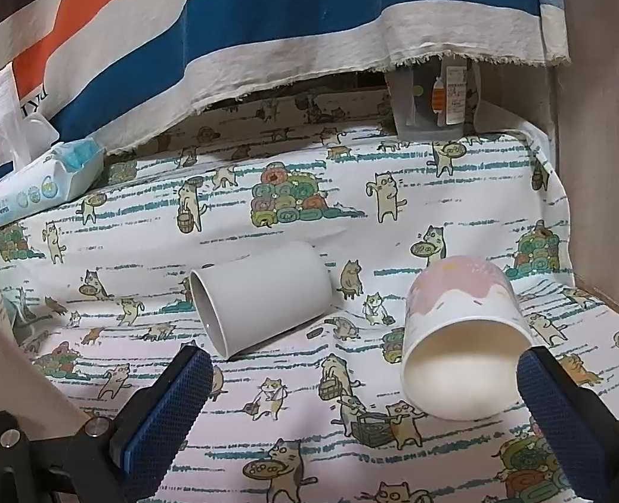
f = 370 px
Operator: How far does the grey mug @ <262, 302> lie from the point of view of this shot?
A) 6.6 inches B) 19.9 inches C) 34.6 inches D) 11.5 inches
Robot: D
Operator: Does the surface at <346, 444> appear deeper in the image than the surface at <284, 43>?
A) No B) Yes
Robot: A
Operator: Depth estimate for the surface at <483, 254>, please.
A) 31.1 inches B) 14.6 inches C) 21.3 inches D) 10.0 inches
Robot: B
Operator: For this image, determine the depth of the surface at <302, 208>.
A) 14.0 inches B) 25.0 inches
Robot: A
